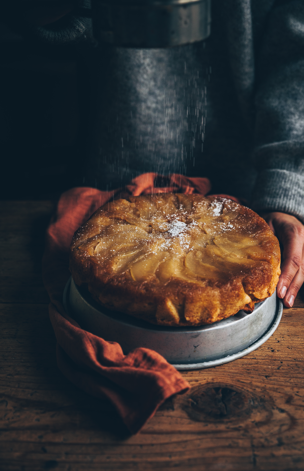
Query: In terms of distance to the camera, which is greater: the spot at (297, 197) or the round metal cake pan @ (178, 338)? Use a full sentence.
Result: Comparing how far the spot at (297, 197) and the round metal cake pan @ (178, 338) are from the camera, the farther is the spot at (297, 197).
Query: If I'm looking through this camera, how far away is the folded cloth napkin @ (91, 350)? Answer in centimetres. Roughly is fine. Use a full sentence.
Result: The folded cloth napkin @ (91, 350) appears at a camera distance of 59 centimetres.
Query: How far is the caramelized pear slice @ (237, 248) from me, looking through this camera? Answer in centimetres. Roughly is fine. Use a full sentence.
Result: The caramelized pear slice @ (237, 248) appears at a camera distance of 67 centimetres.
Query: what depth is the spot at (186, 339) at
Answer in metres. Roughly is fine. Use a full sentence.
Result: In this image, the depth of the spot at (186, 339) is roughly 0.60 metres.
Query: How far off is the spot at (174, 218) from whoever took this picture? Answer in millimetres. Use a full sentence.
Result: The z-distance from the camera to the spot at (174, 218) is 737 millimetres.
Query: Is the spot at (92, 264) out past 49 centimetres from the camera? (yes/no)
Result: yes
